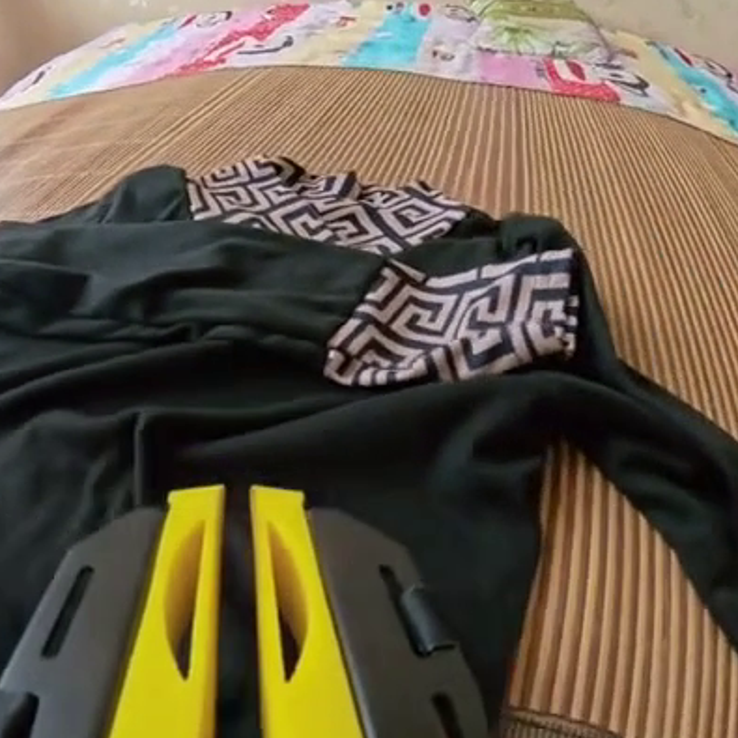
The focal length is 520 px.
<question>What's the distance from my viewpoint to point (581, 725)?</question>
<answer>186 mm from the camera.</answer>
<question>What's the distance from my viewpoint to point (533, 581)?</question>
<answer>233 mm from the camera.</answer>
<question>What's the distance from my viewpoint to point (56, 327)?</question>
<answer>348 mm from the camera.</answer>
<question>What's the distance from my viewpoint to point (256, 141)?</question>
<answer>659 mm from the camera.</answer>
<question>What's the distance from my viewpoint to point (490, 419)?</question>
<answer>271 mm from the camera.</answer>
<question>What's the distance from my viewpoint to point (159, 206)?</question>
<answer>460 mm from the camera.</answer>
